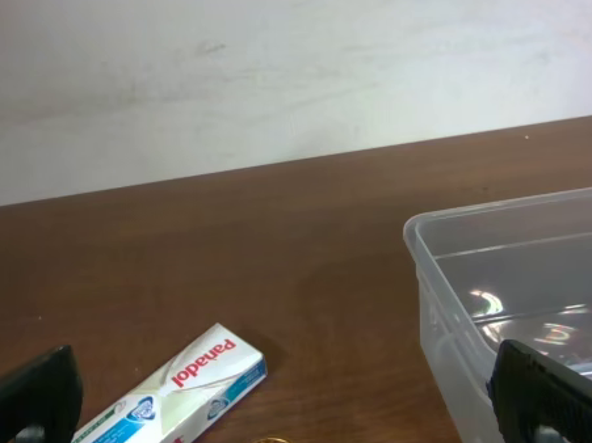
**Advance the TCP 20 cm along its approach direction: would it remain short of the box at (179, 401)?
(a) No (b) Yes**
(a) No

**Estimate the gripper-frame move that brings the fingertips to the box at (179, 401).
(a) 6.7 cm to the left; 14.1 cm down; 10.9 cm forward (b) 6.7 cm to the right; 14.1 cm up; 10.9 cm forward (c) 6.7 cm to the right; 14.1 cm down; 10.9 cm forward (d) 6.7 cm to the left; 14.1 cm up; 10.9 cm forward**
(a) 6.7 cm to the left; 14.1 cm down; 10.9 cm forward

